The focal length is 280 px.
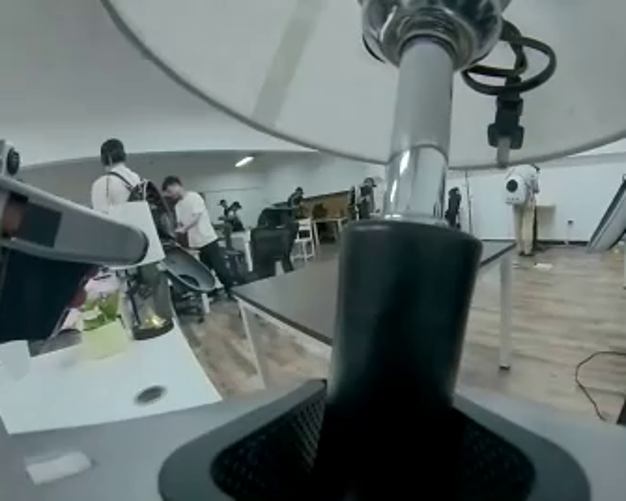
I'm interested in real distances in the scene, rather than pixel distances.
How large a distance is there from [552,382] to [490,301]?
1189 mm

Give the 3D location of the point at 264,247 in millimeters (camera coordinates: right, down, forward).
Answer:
(-421, -24, 2498)

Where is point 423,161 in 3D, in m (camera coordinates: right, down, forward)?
(0.029, -0.025, 0.071)

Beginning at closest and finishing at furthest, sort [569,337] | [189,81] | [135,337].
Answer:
[189,81] < [135,337] < [569,337]

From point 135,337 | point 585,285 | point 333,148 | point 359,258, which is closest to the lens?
point 359,258

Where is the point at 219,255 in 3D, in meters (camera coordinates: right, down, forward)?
(-1.073, 0.053, 3.295)

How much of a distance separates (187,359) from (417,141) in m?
0.667

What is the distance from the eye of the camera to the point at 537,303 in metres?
1.903

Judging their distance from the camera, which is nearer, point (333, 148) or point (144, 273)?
point (333, 148)

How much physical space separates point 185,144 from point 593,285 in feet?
17.296

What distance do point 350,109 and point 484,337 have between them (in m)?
2.030

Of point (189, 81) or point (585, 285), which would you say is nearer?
point (189, 81)

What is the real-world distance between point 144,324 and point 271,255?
177.6 centimetres

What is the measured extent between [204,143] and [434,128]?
15.009ft

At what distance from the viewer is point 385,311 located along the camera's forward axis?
0.212ft

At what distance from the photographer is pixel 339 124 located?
0.153 m

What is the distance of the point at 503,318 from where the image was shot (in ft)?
4.142

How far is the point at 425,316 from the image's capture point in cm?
6.2

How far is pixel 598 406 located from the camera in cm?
77.9

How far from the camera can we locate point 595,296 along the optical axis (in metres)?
1.682

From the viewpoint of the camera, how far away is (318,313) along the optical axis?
77.9 centimetres

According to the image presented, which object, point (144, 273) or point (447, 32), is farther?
point (144, 273)

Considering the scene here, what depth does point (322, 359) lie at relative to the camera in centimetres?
188.7
